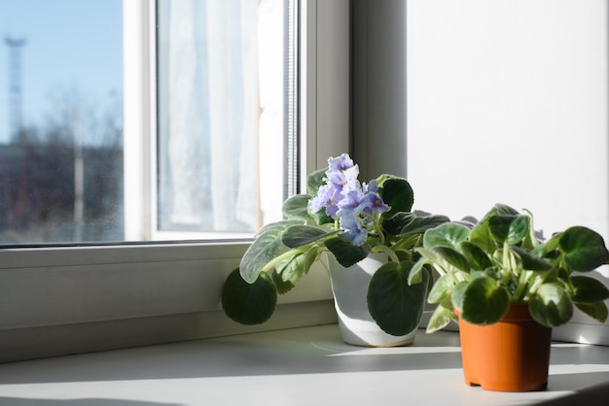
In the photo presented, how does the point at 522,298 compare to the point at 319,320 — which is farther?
the point at 319,320

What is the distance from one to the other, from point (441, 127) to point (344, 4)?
12.4 inches

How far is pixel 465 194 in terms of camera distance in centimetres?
121

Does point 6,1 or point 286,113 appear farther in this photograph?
point 286,113

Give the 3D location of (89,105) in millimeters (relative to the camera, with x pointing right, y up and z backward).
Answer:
(-300, 136, -1066)

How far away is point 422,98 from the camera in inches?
50.1

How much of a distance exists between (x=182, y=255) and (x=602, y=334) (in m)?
0.61

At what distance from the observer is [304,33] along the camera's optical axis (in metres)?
1.33

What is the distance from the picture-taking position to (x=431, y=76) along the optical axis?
126 cm

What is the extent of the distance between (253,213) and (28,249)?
437mm

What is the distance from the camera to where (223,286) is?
1146mm

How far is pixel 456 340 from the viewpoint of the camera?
1.16m

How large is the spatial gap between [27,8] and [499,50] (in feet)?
2.22

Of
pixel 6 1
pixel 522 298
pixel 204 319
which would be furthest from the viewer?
pixel 204 319

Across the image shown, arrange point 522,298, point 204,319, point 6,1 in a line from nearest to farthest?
point 522,298, point 6,1, point 204,319

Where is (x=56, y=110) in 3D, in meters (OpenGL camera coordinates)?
(-0.33, 0.12, -1.03)

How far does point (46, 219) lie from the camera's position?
1.02 meters

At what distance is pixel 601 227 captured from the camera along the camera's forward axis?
1.05 meters

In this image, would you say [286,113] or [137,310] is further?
[286,113]

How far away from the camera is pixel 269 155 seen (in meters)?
1.34

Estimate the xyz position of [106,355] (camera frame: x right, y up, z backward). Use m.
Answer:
(-0.26, -0.20, -1.01)

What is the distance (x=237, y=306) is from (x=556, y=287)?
506 mm

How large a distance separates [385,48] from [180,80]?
377 millimetres
